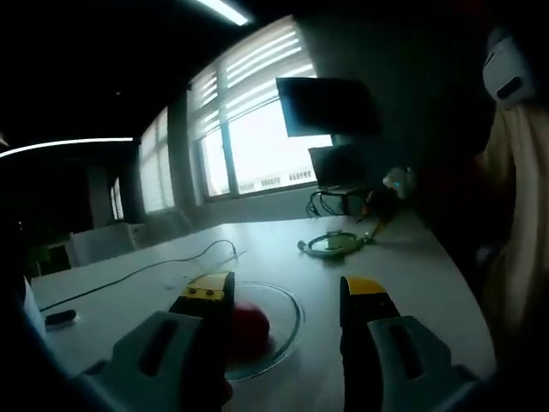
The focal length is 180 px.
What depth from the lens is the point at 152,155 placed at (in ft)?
9.54

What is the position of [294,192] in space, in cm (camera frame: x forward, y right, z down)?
(152.7, 12.8, -3.4)

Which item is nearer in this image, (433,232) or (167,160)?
(433,232)

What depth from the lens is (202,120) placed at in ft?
6.59

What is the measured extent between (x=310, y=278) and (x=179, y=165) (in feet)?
8.21

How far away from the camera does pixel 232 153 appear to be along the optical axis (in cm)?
184.0

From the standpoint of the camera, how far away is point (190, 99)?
208.5 cm

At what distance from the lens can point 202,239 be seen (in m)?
0.85

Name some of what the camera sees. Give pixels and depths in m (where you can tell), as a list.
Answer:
- white table (429, 275)
- dark cable (146, 267)
- clear round container (287, 322)
- tomato (249, 330): 0.155 m
- window (257, 146)
- green lid (334, 245): 0.467 m

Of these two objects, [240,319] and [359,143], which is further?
[359,143]

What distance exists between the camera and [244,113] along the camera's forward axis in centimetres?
166.8

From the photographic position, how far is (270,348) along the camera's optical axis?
0.527 ft

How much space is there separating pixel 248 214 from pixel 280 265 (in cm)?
141.0

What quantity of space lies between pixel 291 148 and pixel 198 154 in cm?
132.7

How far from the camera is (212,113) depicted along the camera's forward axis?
1900mm

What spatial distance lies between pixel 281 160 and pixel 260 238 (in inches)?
38.68

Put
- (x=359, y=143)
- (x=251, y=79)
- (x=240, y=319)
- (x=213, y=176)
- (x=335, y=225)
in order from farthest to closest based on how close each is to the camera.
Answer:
(x=213, y=176)
(x=251, y=79)
(x=359, y=143)
(x=335, y=225)
(x=240, y=319)

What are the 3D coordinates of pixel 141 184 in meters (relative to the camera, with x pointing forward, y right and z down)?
(3.387, -3.283, -0.278)
